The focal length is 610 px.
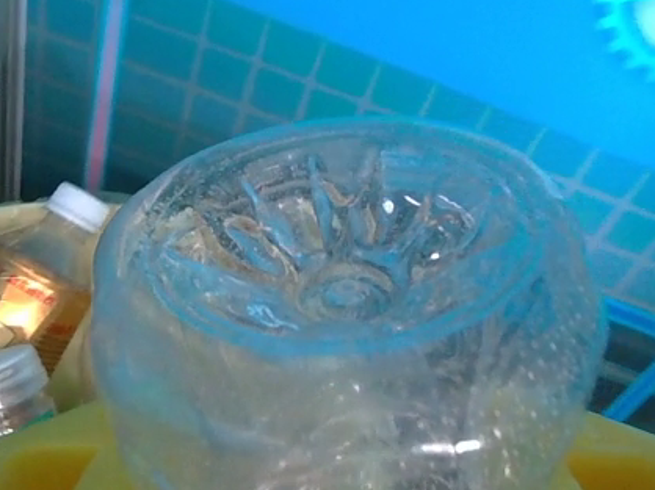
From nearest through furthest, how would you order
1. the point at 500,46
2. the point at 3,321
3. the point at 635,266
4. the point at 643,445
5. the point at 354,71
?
1. the point at 643,445
2. the point at 3,321
3. the point at 500,46
4. the point at 354,71
5. the point at 635,266

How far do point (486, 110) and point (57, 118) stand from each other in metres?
0.30

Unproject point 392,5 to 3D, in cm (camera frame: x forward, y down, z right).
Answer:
(35.3, -14.3, 3.9)

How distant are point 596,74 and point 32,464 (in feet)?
1.22

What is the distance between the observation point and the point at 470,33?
1.167 feet

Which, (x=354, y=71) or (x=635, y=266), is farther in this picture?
(x=635, y=266)

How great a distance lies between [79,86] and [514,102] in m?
0.30

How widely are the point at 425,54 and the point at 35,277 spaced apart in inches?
9.94

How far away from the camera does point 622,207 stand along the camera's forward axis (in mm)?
408

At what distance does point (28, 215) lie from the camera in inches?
13.27

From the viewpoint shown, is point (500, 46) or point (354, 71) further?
point (354, 71)

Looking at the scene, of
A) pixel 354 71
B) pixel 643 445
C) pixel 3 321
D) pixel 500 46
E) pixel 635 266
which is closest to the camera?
pixel 643 445

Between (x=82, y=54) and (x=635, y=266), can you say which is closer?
(x=82, y=54)

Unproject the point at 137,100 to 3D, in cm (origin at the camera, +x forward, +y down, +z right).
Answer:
(42.2, -10.1, -13.4)

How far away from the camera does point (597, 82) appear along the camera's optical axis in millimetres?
361

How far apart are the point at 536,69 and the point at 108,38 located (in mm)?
277

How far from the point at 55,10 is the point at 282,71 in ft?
0.51

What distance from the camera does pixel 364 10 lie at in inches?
14.08

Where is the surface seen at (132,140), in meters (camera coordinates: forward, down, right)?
(0.442, -0.077, -0.143)

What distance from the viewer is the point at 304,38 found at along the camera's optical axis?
375mm

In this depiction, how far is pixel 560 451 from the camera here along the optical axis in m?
0.07

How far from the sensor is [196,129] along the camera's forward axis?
0.43 meters

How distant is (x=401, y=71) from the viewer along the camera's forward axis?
0.38 metres
